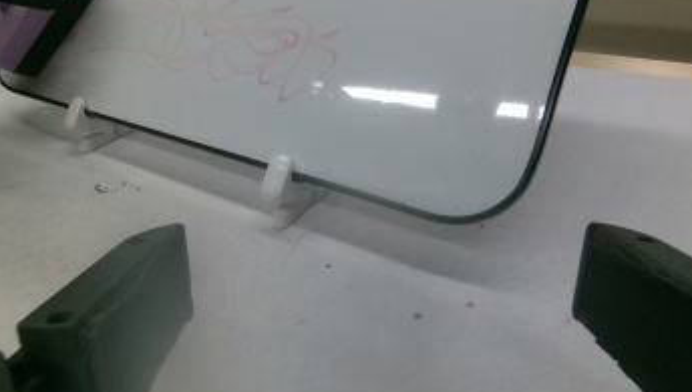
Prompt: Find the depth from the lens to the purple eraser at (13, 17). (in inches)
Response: 11.1 inches

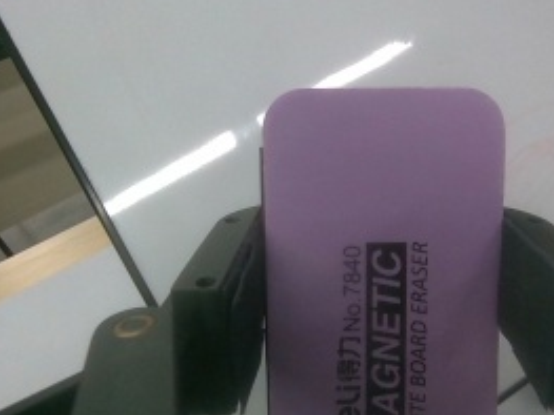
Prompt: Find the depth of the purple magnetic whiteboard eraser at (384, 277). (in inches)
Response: 3.2 inches

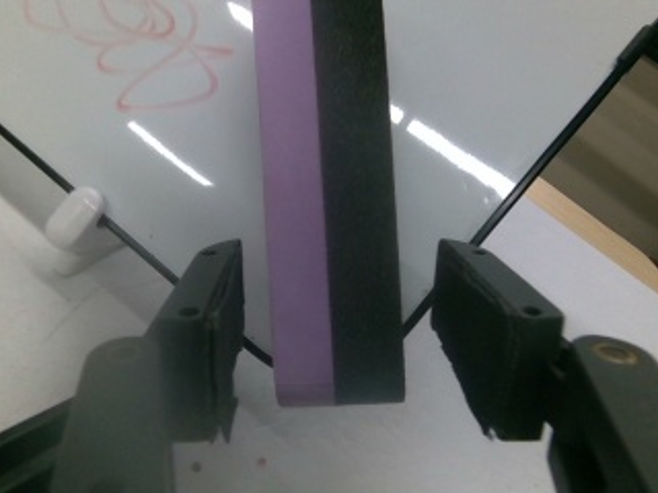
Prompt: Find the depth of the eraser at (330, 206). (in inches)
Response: 3.7 inches

